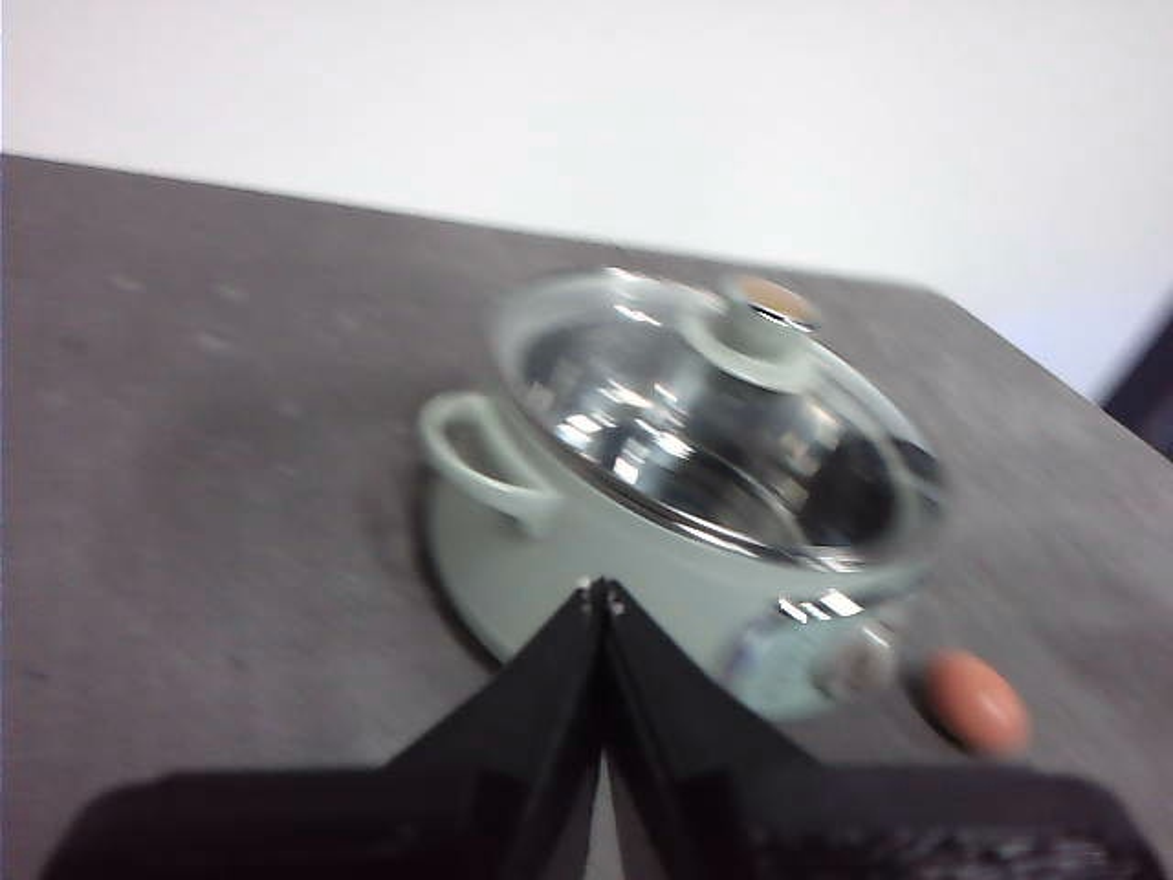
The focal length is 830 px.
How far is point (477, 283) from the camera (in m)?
0.753
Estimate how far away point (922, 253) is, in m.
1.184
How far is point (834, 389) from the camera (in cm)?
48.8
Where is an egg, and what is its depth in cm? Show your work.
Location: (975, 704)
Edges: (951, 732), (1001, 676)
Apparent span = √((1001 − 951)² + (732 − 676)²) = 75 px
True span ≈ 4.3 cm
Depth = focal length × true span ÷ apparent span = 830 × 4.3 ÷ 75 = 47.6 cm
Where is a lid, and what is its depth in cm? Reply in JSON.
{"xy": [636, 417], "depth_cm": 50.6}
